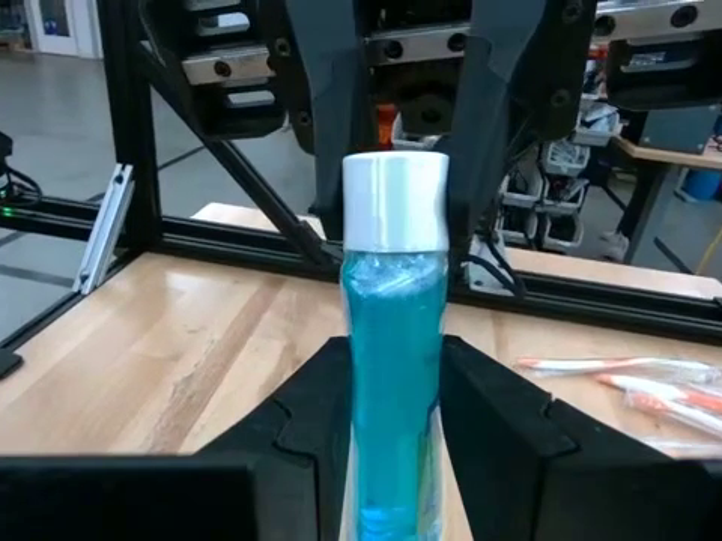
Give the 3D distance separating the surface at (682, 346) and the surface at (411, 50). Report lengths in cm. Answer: About 49.5 cm
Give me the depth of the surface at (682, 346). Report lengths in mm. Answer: About 505 mm
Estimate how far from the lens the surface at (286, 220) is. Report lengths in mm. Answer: About 531 mm
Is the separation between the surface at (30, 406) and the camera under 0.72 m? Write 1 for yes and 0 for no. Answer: 1
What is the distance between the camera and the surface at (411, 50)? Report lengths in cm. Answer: About 15.1 cm
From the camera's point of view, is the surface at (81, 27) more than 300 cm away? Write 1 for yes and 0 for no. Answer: 1
